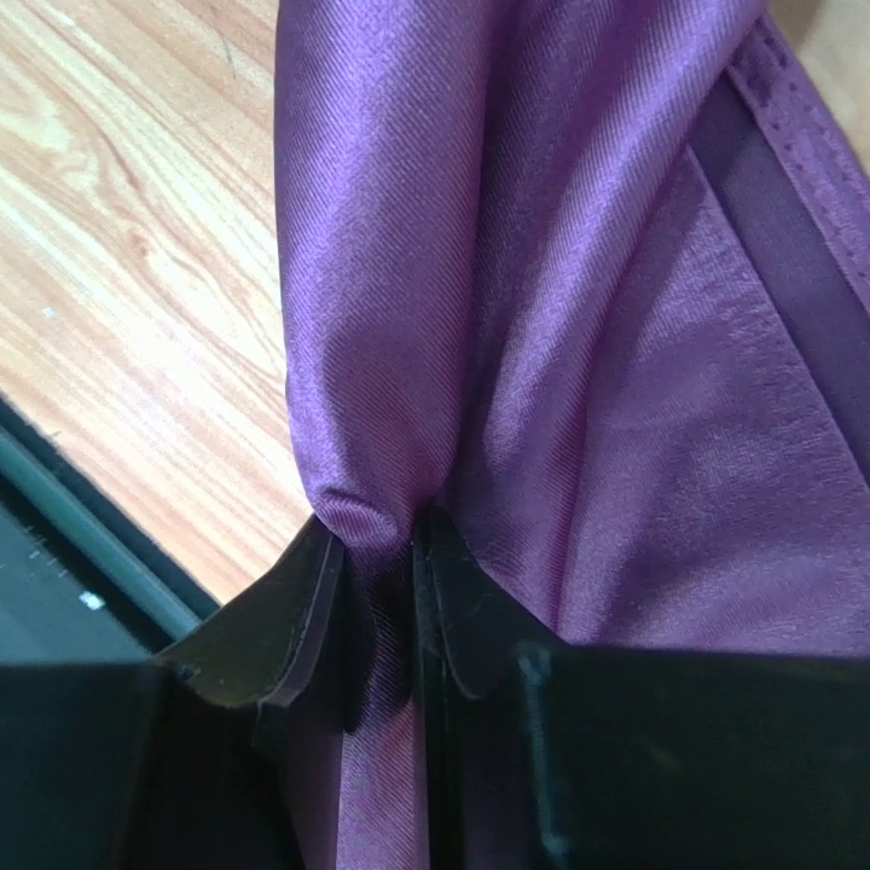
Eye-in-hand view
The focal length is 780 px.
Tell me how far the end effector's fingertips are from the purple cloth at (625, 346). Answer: 2.2 in.
